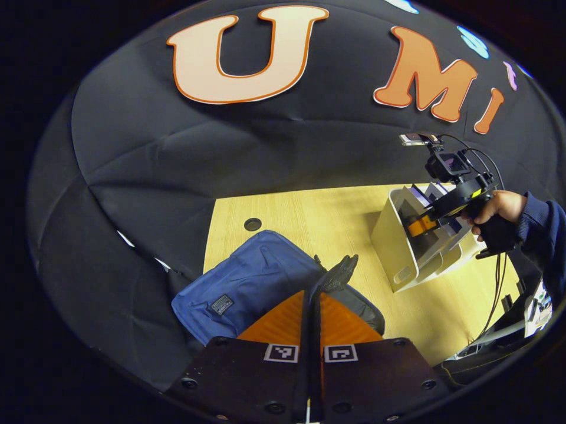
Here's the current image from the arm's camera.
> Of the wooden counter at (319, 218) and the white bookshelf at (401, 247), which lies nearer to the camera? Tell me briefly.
Should be the white bookshelf.
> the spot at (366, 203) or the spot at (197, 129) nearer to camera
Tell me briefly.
The spot at (197, 129) is closest.
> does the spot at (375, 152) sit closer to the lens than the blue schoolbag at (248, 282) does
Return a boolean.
false
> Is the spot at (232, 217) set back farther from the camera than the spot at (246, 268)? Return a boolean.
true
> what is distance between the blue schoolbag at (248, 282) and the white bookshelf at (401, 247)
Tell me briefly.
They're about 34.1 cm apart.
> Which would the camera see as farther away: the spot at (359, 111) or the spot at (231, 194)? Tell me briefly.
The spot at (231, 194) is more distant.
